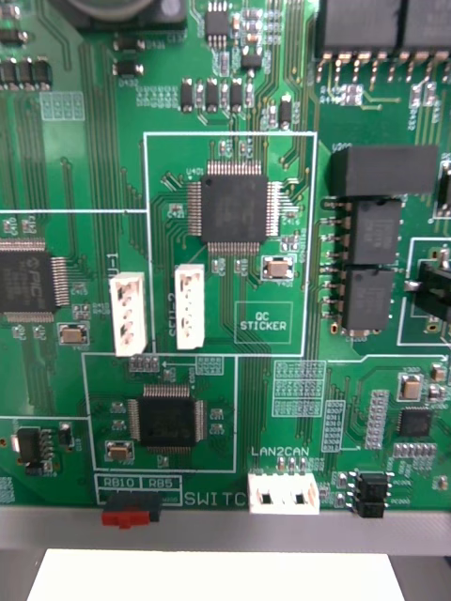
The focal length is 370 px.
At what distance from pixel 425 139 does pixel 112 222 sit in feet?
0.155

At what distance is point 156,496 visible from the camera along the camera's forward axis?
0.070 metres

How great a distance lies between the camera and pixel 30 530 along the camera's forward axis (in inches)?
2.88

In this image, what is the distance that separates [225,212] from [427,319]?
0.121 feet

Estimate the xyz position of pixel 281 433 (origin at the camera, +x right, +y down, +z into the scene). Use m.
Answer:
(0.011, 0.024, 0.066)

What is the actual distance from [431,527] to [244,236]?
67 mm

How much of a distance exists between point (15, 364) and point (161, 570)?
23.8 cm

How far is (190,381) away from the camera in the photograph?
0.063m

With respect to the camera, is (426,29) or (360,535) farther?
(360,535)

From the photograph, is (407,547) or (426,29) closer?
(426,29)

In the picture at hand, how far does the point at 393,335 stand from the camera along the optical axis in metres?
0.060

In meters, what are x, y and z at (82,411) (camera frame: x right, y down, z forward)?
(-0.025, 0.020, 0.065)

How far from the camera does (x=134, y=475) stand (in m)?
0.069

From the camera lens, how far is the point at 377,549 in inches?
2.87

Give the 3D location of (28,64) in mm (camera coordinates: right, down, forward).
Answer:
(-27, -33, 51)

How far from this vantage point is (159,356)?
0.204 ft

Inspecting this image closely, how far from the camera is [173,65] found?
0.050 meters

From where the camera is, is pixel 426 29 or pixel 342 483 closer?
pixel 426 29

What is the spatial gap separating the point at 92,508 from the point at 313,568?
225 millimetres

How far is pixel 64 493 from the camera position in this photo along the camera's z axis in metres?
0.070
